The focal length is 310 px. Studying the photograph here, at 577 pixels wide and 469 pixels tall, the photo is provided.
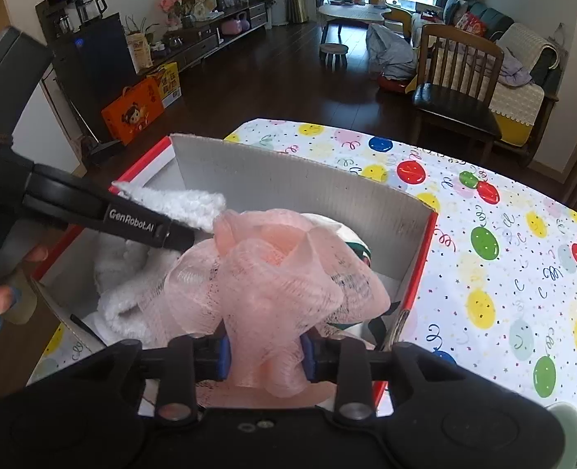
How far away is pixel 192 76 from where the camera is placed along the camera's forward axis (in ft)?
8.24

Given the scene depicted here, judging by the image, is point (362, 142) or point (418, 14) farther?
point (418, 14)

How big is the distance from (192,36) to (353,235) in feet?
9.59

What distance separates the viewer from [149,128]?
76.40 inches

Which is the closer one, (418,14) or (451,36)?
(451,36)

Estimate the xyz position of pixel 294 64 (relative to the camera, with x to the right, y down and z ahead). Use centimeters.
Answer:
(8.4, -159.9, 256.9)

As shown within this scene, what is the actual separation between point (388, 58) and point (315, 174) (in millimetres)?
2176

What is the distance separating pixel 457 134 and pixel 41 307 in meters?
2.44

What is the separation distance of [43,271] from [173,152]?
0.599 feet

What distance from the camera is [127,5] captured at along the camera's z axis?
1.76 m

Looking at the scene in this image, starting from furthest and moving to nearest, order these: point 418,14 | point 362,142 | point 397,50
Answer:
point 418,14 > point 397,50 > point 362,142

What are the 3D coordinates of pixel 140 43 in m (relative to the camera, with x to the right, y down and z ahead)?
(-1.075, -1.463, 1.791)

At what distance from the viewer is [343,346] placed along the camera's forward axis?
0.10m

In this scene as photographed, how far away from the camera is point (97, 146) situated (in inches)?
68.71

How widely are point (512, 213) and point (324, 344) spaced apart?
40.2cm

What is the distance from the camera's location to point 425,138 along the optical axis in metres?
1.61

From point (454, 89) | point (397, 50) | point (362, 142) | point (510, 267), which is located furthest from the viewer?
point (397, 50)

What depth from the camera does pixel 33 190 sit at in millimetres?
88

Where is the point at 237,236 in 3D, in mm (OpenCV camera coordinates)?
(-25, 1, 149)

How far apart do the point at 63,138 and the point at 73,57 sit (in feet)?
1.79

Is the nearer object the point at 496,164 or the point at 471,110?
the point at 471,110

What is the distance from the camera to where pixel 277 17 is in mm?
3604

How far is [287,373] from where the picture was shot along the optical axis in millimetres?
116
